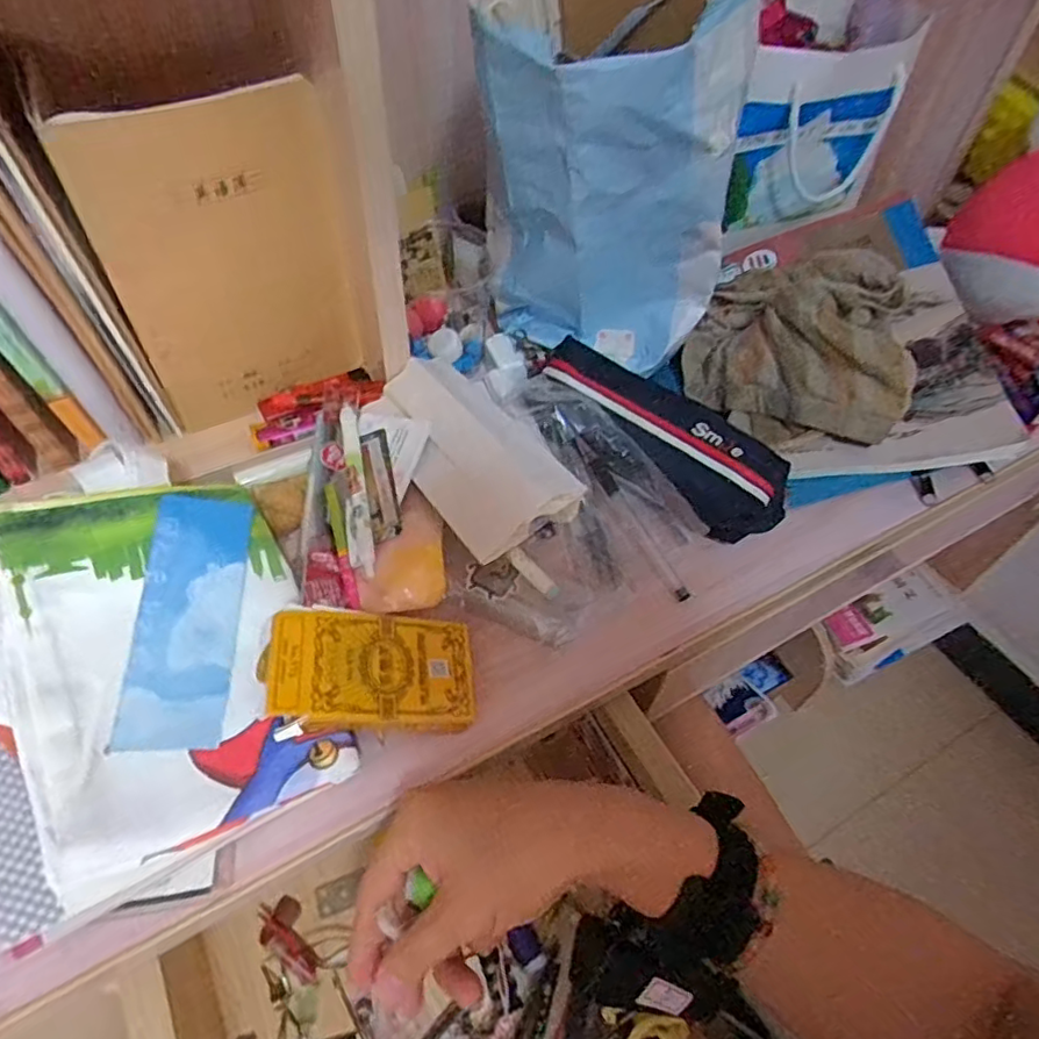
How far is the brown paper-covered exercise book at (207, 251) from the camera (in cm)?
41.6
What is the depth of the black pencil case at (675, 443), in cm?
45.4
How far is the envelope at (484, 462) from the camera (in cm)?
43.3
